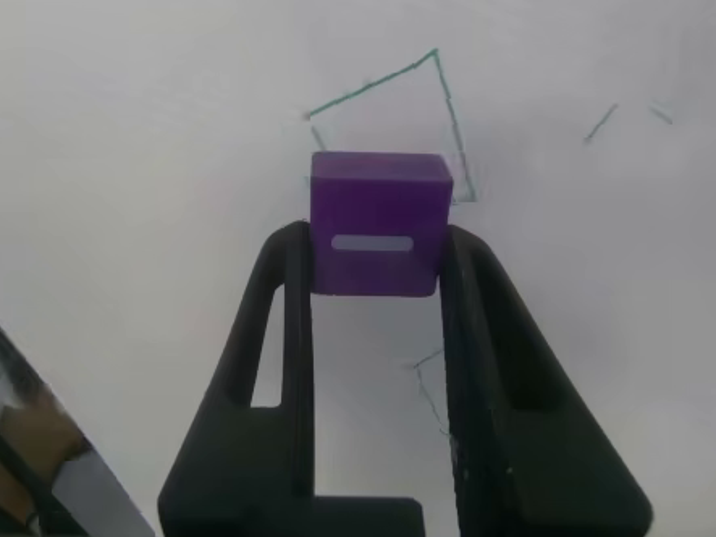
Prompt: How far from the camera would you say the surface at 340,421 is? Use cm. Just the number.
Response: 24.6

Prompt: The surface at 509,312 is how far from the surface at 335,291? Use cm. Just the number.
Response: 4.3

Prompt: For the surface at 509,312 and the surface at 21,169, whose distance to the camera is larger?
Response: surface at 21,169

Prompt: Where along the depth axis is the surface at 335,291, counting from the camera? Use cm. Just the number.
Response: 12.4

